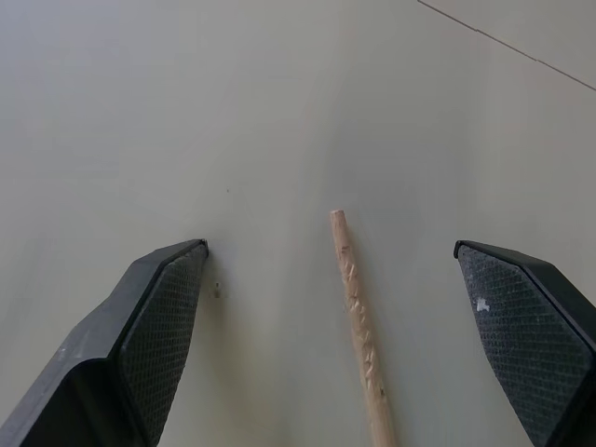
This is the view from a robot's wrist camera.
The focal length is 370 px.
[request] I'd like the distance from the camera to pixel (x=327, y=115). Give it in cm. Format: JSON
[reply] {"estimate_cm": 11.8}
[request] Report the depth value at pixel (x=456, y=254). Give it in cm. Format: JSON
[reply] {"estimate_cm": 10.7}
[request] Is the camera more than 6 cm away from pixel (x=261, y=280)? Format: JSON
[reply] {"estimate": true}
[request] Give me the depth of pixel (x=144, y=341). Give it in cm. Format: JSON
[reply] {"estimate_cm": 6.4}
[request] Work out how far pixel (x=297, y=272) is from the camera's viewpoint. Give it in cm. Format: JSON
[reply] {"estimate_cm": 10.3}
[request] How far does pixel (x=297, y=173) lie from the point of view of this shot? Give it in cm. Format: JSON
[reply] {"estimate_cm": 11.1}
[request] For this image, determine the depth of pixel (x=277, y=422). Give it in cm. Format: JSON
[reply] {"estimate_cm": 9.2}
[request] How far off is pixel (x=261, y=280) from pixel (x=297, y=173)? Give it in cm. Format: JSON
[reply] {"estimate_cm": 3.4}
